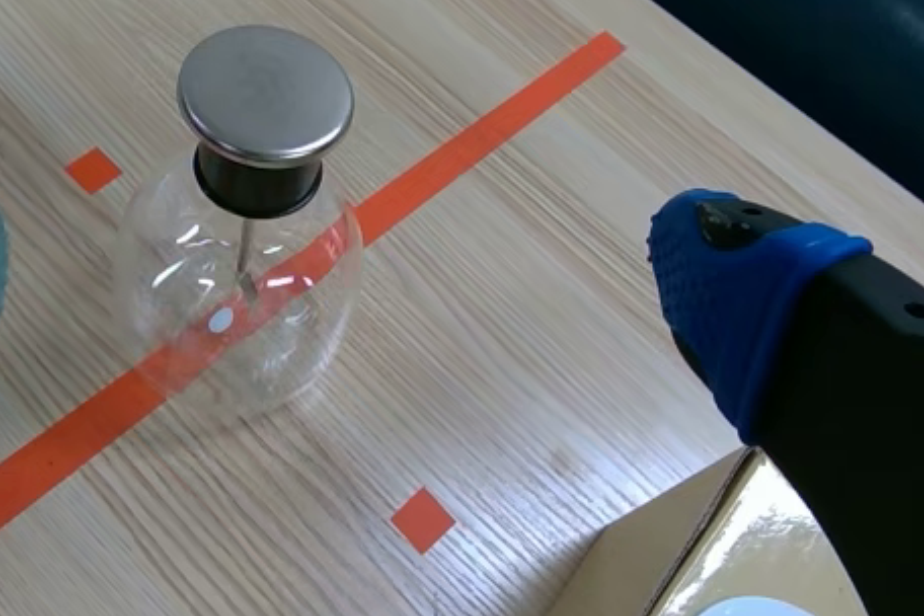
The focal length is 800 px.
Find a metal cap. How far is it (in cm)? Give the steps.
Pixel: (264, 94)
Edges: (177, 97), (353, 97)
Apparent span = 353 - 177 = 176 px
Physical span ~ 4.9 cm
Depth = focal length * physical span / apparent span = 800 * 4.9 / 176 = 22.3 cm
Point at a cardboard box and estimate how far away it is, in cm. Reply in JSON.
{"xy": [732, 531], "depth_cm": 23.4}
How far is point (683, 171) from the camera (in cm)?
46.8
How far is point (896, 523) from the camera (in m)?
0.07
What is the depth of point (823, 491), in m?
0.08
